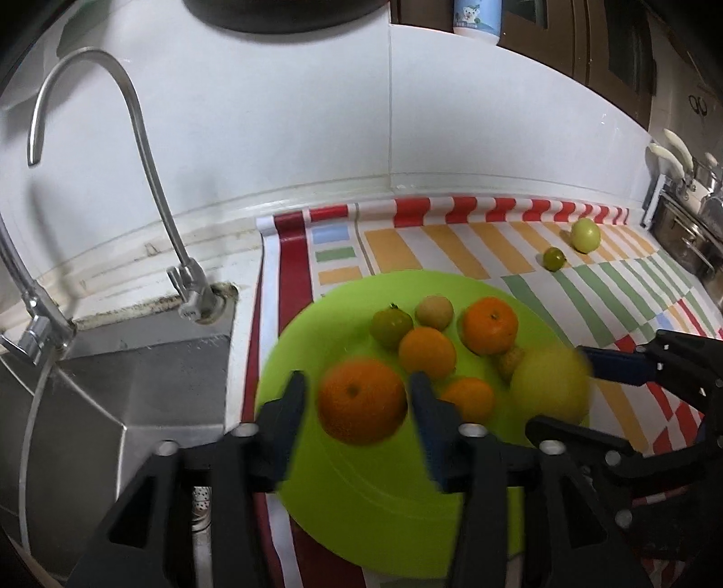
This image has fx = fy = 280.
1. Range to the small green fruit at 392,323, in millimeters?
approximately 182 millimeters
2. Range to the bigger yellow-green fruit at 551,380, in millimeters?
approximately 100 millimeters
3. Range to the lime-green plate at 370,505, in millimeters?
approximately 116 millimeters
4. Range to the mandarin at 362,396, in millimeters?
approximately 100 millimeters
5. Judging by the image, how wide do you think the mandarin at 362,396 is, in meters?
approximately 0.036 meters
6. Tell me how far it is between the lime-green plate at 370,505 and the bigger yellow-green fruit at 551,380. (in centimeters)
approximately 10.7 centimeters
